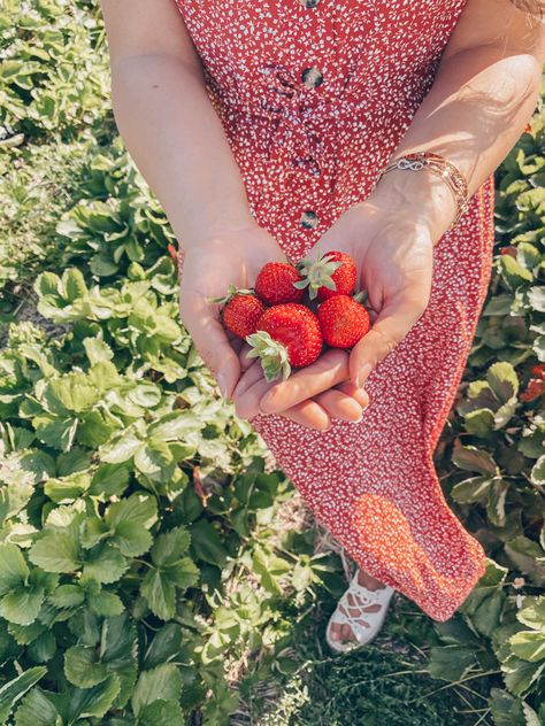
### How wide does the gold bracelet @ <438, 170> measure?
The gold bracelet @ <438, 170>: about 5.6cm.

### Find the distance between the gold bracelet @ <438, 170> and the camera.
Around 65.8cm.

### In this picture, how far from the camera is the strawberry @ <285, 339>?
Estimated at 62.2cm.

